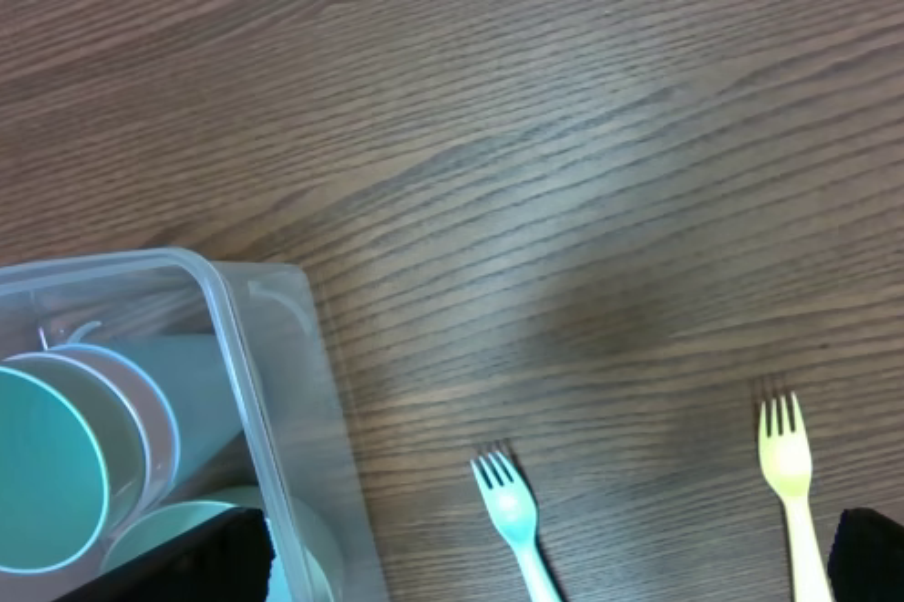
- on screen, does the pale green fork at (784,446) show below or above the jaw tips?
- Above
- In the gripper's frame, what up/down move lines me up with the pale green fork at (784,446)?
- Down: 11.0 centimetres
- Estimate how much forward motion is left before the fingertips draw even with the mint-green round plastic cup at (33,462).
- About 9.8 centimetres
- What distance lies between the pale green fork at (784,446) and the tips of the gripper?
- About 24.3 centimetres
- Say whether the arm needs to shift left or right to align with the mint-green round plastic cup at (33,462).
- Left
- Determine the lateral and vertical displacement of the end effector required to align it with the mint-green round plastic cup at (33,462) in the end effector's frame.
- Left: 18.4 centimetres and down: 6.1 centimetres
